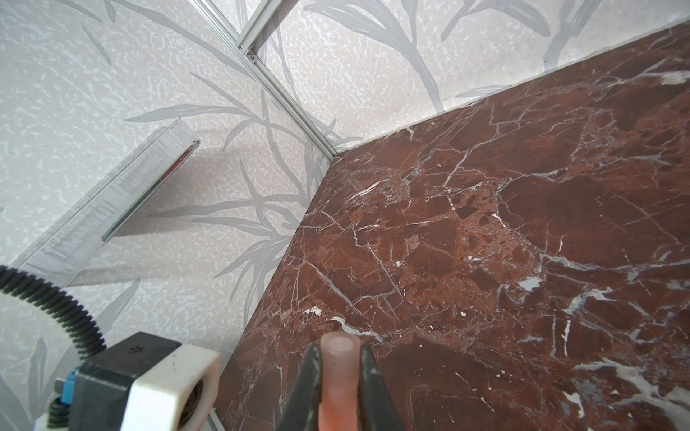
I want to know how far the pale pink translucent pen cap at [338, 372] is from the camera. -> About 3.2 inches.
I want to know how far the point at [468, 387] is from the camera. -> About 10.0 inches.
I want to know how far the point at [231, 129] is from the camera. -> About 26.0 inches.
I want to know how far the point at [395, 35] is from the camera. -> About 20.1 inches.
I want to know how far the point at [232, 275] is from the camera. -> About 25.4 inches.
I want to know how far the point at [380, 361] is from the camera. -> About 13.0 inches.
